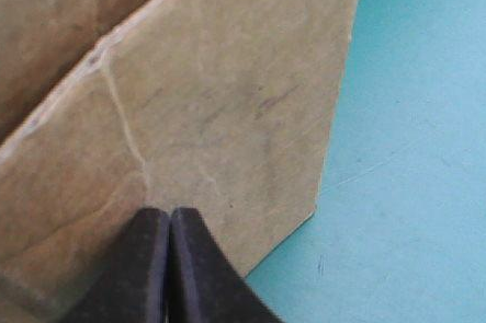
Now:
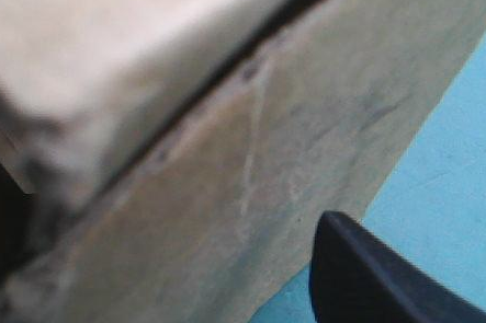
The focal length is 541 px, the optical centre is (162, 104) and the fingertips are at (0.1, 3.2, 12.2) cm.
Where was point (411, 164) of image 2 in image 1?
[337, 159]
